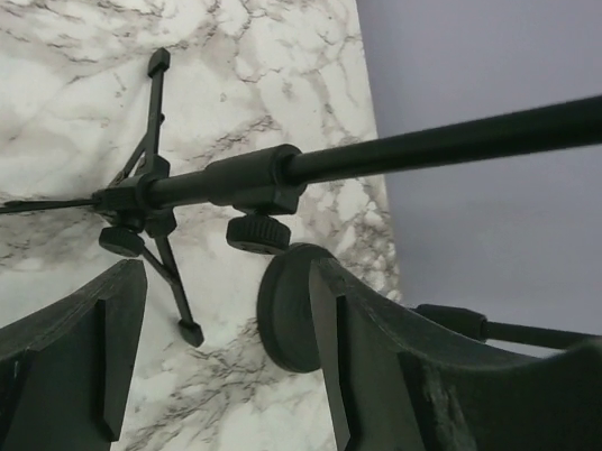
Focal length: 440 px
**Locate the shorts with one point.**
Not in this picture

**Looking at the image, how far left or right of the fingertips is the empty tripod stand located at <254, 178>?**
Right: 9 mm

